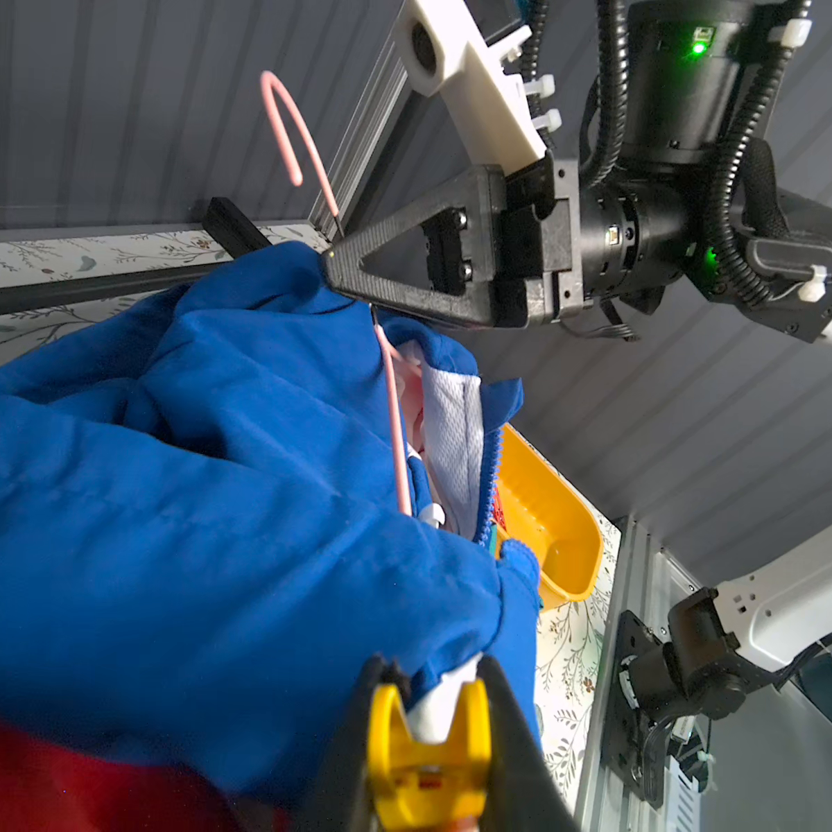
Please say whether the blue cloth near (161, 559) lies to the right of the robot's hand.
Nope.
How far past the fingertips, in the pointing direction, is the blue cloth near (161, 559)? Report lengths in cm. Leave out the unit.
3.6
